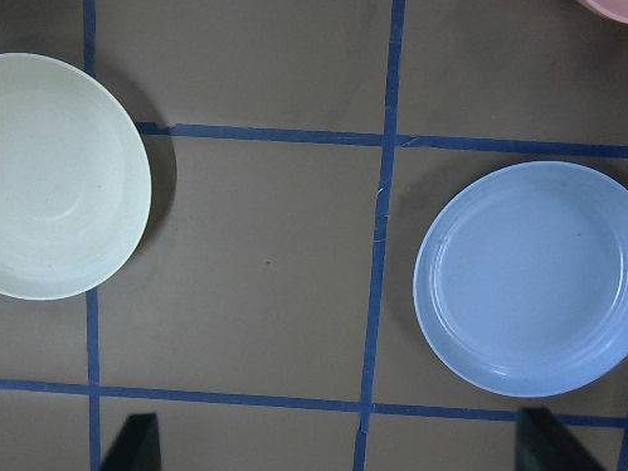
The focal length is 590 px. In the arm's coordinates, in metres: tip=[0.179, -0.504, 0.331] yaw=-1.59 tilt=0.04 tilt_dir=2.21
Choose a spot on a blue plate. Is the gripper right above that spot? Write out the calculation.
Blue plate: pixel (538, 272)
Spot straight below the gripper: (319, 226)
Offset right in the picture: about 0.185 m
Offset up in the picture: about -0.042 m
Picture right, in the arm's axes = (cos(yaw), sin(yaw)) = (cos(-1.59), sin(-1.59)) = (-0.019, -1.000)
Picture up, in the arm's axes = (-sin(yaw), cos(yaw)) = (1.000, -0.019)
Move = offset right * picture right + offset up * picture up = 0.185 * (-0.019, -1.000) + (-0.042) * (1.000, -0.019) = (-0.046, -0.184) m
Target = tip + move = (0.179, -0.504) + (-0.046, -0.184) = (0.133, -0.688) m
Length of the move = sqrt((-0.046)^2 + (-0.184)^2) = 0.190 m
Lined up (within 0.02 m)? 0.190 >= 0.02, so no
